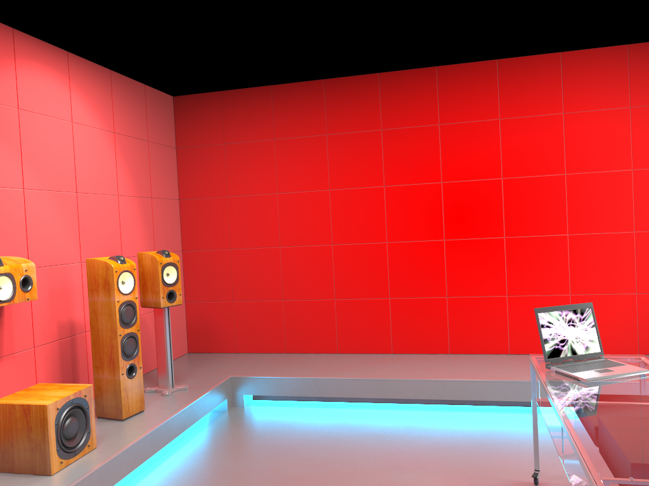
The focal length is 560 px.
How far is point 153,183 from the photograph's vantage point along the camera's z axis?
16.4ft

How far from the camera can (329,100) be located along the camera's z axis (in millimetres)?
5062

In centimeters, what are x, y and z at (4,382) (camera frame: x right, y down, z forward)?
(-188, 82, 330)

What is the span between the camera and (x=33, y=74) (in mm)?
3638

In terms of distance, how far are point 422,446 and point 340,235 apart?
210 centimetres

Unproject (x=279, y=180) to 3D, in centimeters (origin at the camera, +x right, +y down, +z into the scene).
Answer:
(-41, -58, 521)

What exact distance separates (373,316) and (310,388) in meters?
0.99

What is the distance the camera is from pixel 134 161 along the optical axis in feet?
15.5

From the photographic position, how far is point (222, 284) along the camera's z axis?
5.38 meters

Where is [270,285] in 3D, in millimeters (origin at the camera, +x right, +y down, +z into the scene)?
(-502, 395, 5266)

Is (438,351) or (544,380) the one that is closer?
(544,380)

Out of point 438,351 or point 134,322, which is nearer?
point 134,322

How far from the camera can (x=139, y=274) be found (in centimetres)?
417

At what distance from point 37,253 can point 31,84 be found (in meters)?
1.09

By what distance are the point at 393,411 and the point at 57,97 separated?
3.29m

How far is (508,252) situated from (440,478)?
225 cm

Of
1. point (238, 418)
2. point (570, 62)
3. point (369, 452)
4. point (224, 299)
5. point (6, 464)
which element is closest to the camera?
point (6, 464)

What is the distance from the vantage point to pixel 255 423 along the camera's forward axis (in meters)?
4.14

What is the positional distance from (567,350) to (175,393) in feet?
8.95

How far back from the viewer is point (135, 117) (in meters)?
4.77

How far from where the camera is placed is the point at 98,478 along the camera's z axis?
2868 millimetres

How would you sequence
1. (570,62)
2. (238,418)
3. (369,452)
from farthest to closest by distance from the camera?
(570,62) > (238,418) > (369,452)

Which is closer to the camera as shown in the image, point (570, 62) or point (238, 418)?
point (238, 418)
